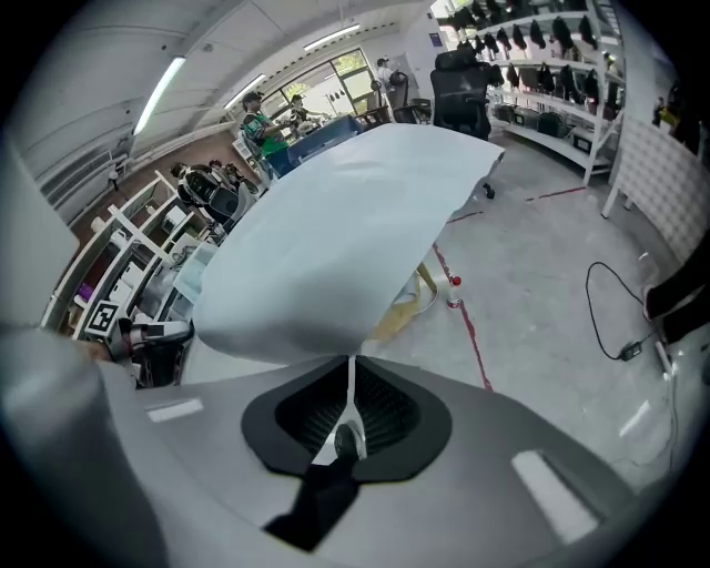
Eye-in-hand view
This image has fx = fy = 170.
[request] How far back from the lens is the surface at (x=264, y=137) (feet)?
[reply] 4.7
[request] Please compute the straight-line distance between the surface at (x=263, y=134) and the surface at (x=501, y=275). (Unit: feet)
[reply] 8.2
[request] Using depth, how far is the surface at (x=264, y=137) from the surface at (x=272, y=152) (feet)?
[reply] 0.7
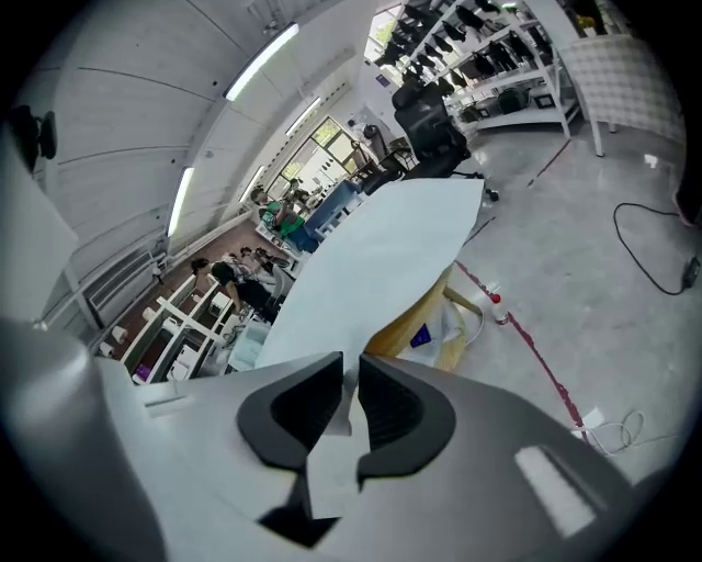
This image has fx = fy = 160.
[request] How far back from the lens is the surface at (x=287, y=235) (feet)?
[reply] 7.2
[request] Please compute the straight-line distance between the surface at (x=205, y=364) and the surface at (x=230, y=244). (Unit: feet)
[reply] 12.0
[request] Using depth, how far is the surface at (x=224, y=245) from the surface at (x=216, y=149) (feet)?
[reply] 9.2
